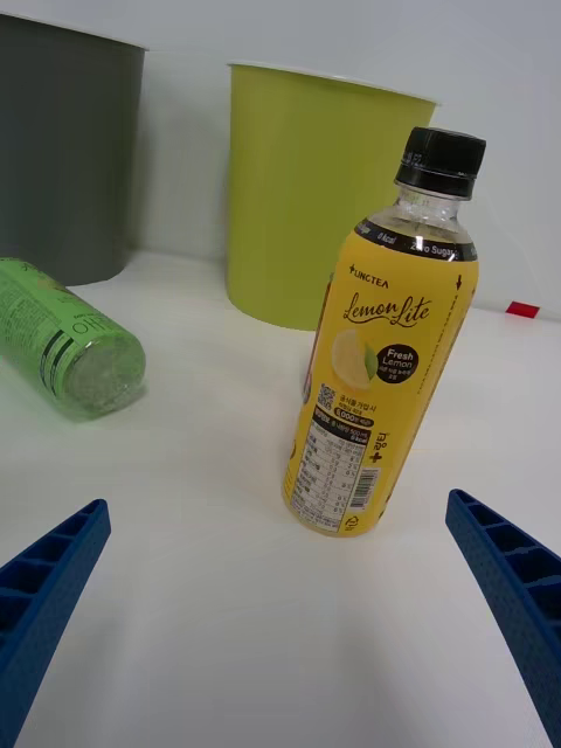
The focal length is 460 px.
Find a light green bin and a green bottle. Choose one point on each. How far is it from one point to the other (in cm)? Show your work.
Light green bin: at (309, 187), depth: about 40.5 cm
Green bottle: at (70, 345), depth: about 28.0 cm
Difference in the image plane: about 21.4 cm
Depth difference = 40.5 - 28.0 = 12.5 cm
Distance = sqrt(difference in the image plane^2 + depth difference^2) = sqrt(21.4^2 + 12.5^2) = 24.8 cm
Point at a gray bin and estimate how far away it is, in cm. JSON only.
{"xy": [66, 151], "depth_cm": 41.3}
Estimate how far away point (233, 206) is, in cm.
46.8
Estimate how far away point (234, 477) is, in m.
0.29
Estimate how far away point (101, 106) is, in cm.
41.1
